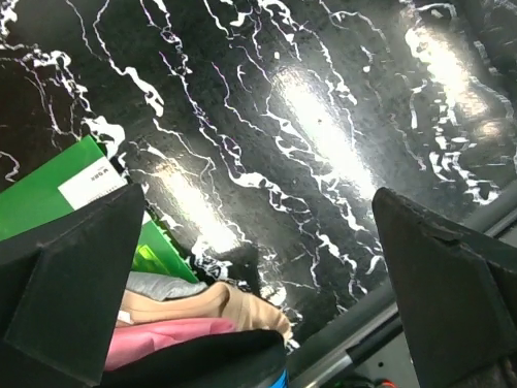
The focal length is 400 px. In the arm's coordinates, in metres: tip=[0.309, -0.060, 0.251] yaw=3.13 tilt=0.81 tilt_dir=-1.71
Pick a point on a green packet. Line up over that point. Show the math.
Green packet: at (79, 175)
Where the gripper would land: (227, 147)
Error right in the picture: about -0.133 m
Error up in the picture: about -0.025 m
Picture right, in the arm's axes = (cos(yaw), sin(yaw)) = (cos(3.13), sin(3.13)) = (-1.000, 0.012)
Picture up, in the arm's axes = (-sin(yaw), cos(yaw)) = (-0.012, -1.000)
Move = error right * picture right + error up * picture up = -0.133 * (-1.000, 0.012) + (-0.025) * (-0.012, -1.000) = (0.133, 0.023) m
New position = tip + move = (0.309, -0.060) + (0.133, 0.023) = (0.442, -0.037) m
Distance to move = sqrt(0.133^2 + 0.023^2) = 0.135 m
Already lined up (within 0.02 m)? 0.135 >= 0.02, so no
